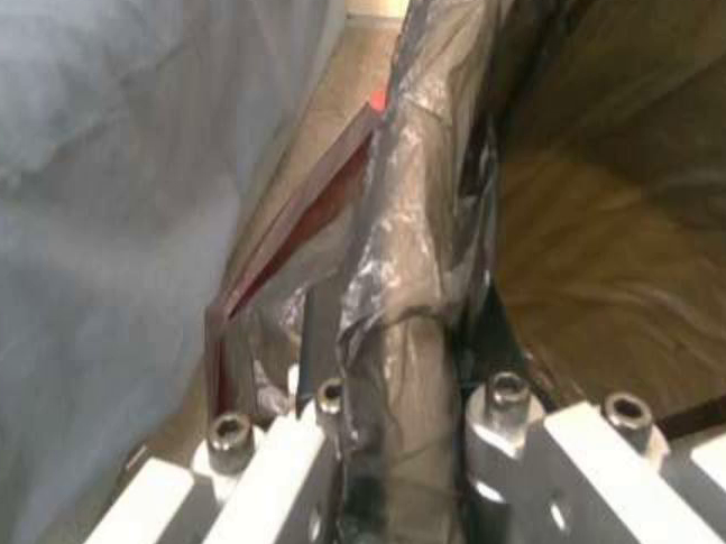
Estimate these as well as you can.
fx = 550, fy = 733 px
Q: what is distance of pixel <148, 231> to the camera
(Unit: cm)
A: 35.5
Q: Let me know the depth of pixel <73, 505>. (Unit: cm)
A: 31.0
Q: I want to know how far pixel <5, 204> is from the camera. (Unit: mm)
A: 265
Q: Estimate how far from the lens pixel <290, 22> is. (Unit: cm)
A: 55.8
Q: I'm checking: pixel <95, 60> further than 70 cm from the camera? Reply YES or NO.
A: NO.
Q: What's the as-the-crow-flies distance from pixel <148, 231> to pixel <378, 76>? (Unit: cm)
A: 54.5
